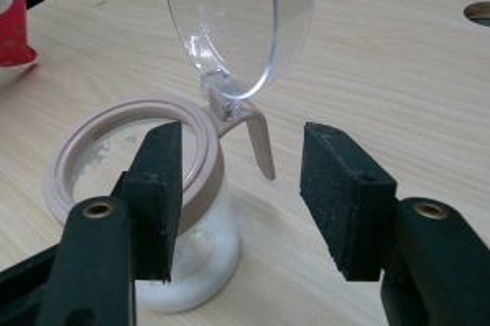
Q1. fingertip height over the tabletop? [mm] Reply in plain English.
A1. The tips are 119 mm up.

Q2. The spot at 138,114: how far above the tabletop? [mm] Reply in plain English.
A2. It's 89 mm up.

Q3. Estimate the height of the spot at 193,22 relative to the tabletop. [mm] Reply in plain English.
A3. Its height is 123 mm.

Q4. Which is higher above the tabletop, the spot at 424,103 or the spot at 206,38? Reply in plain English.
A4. It's the spot at 206,38.

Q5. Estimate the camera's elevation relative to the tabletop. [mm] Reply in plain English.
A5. It's 206 mm up.

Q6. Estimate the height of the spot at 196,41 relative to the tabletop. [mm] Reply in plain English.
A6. Its height is 116 mm.

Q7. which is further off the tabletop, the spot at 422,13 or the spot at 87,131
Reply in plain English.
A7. It's the spot at 87,131.

